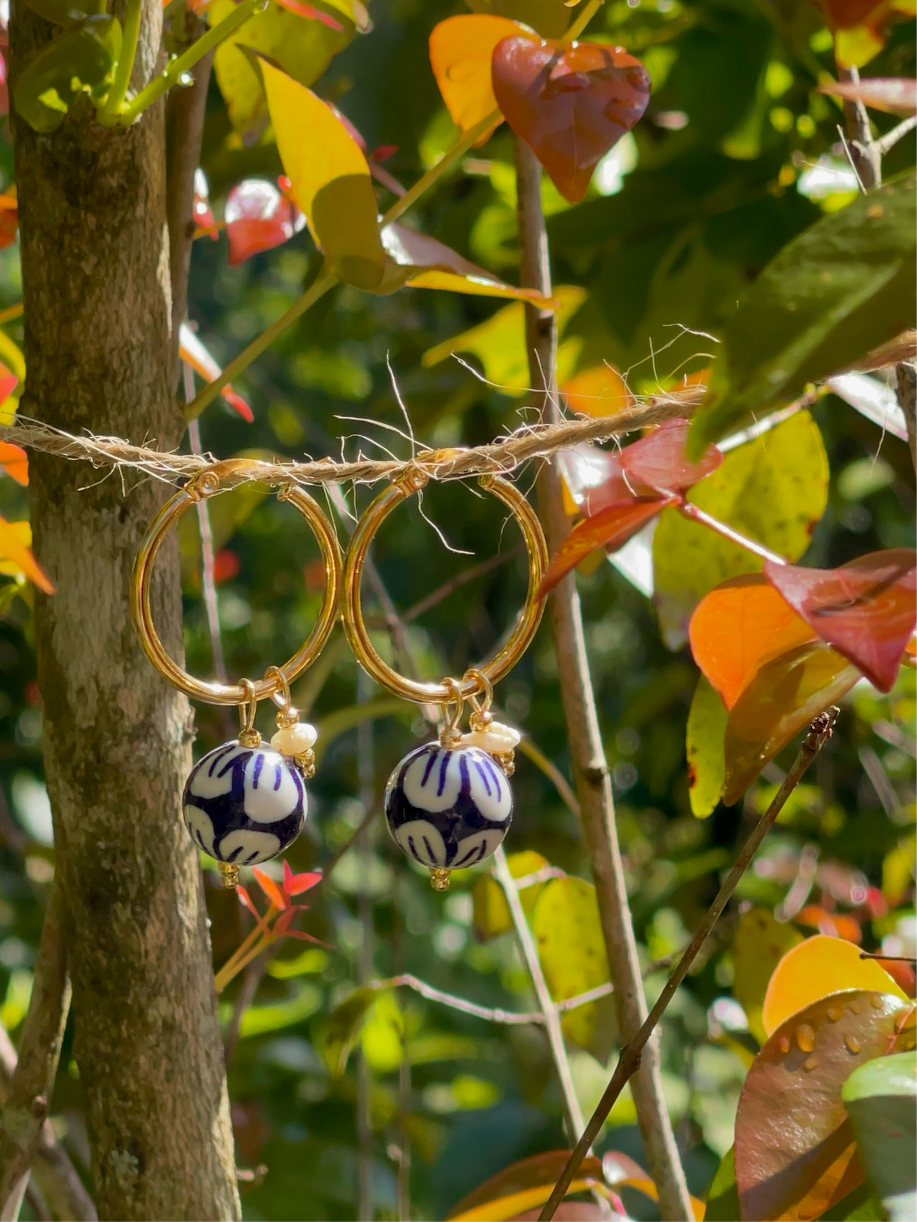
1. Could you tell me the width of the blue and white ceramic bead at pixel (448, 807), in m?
0.014
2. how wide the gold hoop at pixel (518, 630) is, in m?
0.023
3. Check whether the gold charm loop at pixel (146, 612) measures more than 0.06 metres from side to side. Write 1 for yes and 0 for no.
0
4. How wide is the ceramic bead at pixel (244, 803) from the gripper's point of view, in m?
0.014
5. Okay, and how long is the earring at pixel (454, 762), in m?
0.048
